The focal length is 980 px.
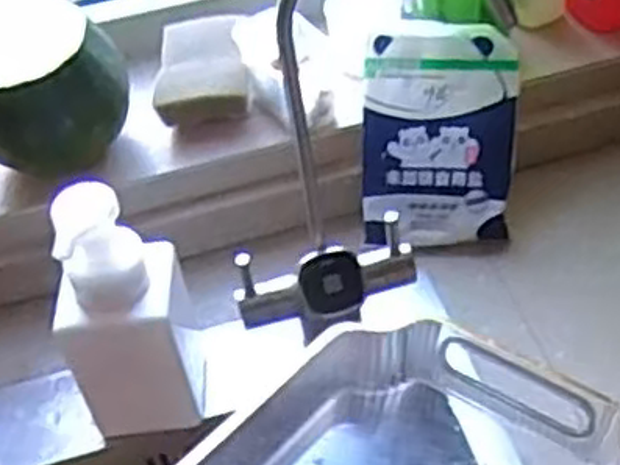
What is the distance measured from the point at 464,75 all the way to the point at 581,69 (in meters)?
0.115

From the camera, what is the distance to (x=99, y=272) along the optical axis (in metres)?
0.559

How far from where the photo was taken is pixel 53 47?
654 mm

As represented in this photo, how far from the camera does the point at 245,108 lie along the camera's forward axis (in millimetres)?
731

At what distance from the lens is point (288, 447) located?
0.529 meters

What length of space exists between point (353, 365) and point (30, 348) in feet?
0.959

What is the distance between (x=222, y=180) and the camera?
0.732 metres

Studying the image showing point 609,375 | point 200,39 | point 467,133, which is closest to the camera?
point 609,375

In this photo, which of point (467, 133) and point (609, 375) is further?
point (467, 133)

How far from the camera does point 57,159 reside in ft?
2.207

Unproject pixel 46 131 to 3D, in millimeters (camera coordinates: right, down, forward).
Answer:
(-176, -67, 660)

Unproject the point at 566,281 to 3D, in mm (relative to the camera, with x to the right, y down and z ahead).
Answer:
(185, 35, 698)

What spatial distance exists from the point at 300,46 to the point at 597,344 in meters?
0.303

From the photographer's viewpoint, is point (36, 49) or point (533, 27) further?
point (533, 27)

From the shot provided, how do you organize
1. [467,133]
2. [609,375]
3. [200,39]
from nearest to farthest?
[609,375] < [467,133] < [200,39]

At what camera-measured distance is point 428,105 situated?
2.321 feet

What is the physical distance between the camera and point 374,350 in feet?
1.831

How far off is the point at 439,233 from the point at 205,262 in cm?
17.9

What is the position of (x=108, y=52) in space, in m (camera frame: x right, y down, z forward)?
(-0.138, -0.124, 0.675)

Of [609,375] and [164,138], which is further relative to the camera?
[164,138]

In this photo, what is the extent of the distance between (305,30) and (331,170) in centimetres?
10.7

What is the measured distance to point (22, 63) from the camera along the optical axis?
2.114 ft

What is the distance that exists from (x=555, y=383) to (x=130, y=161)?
1.150 ft
